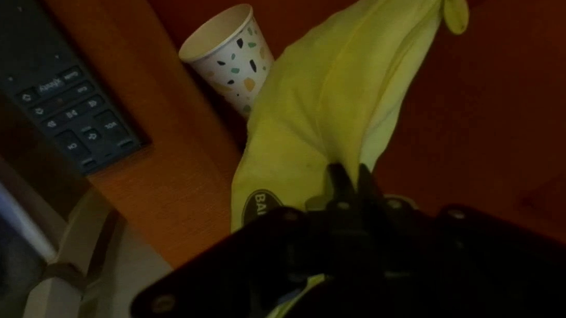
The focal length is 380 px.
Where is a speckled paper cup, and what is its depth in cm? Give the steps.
Pixel: (224, 50)
Edge pixels: (210, 85), (260, 30)
Apparent size = √((260 - 210)² + (85 - 30)²) = 74 px
True size ≈ 7.3 cm
Depth = focal length × true size / apparent size = 380 × 7.3 / 74 = 37.5 cm
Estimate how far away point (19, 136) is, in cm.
86.0
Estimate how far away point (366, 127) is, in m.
0.151
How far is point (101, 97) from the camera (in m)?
0.211
